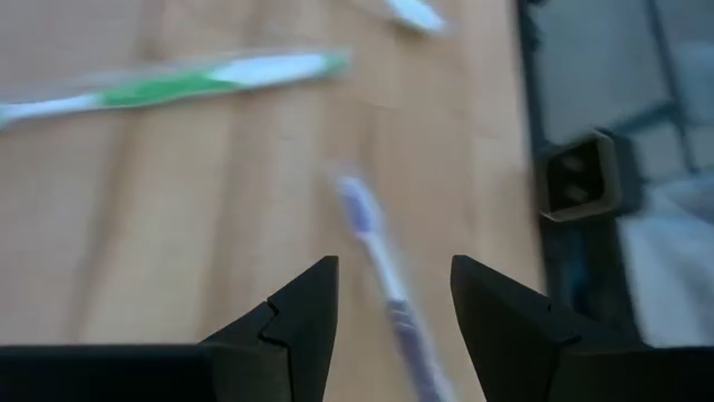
Tell me the distance between the point at <459, 345> and the point at <405, 207>. (in metres) Roughly is fine. Leave out the unit.
0.08
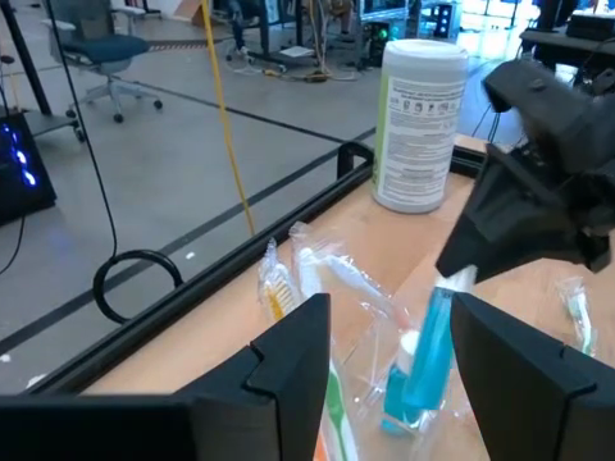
Tell me the distance between the point at <405, 437> and the point at <292, 35>. (in metres) Roughly is fine. Leave out the unit.
5.37
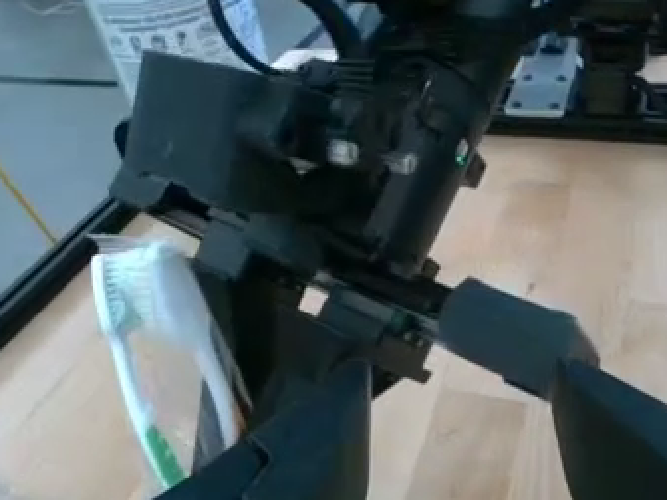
Tell me the distance between the point at <42, 459> and the point at <390, 225>. (in metres) Roughly is fine. Leave out the unit.
0.29
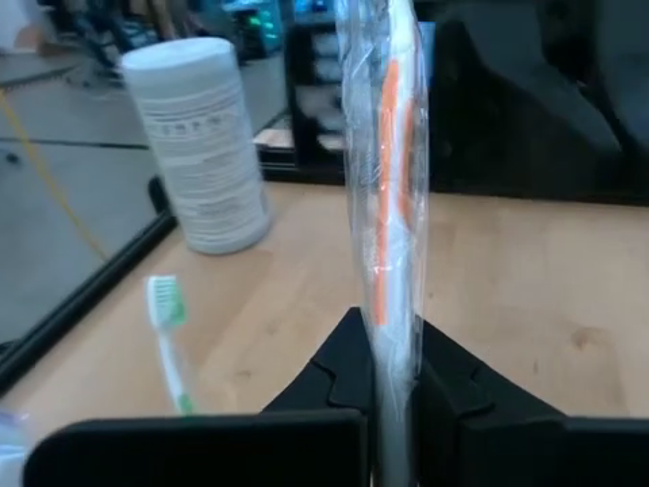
Tell me the distance between the point at <253, 265> and the point at <91, 156>. (in metres) Roughly is fine. Leave out the unit.
3.06
